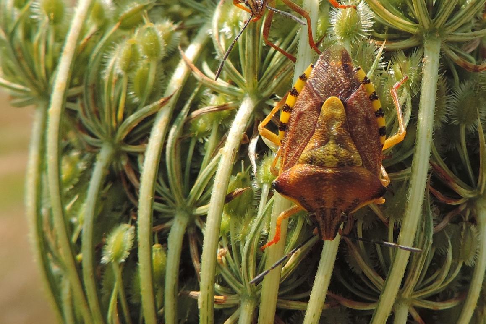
Input: the camera and the orange-brown shield bug at (331, 143) less than 110 millimetres apart? (yes/no)
Output: yes
Input: Along the viewing direction, how far away is the spot at pixel (364, 183)? A rough figure will do. Spell it out.
Output: fifty-five millimetres
Input: I need to know if the spot at pixel (372, 216) is closer than 26 millimetres to the camera. (yes/no)
Output: no
Input: What is the direct line distance between the orange-brown shield bug at (331, 143) and the spot at pixel (405, 92)? A rough figure will do. Spell it out.
Output: six millimetres
Input: How far away from the viewer does the spot at pixel (345, 213) sit? A rough figure will do. Spell it out.
Output: fifty-five millimetres
Input: What's the distance between the spot at pixel (364, 183) and the spot at pixel (372, 216)? A rough figure will do. Spell it out.
Output: four millimetres
Input: In this picture, how far from the camera is the spot at pixel (405, 92)? A rough figure will do. Spell it out.
Output: fifty-six millimetres
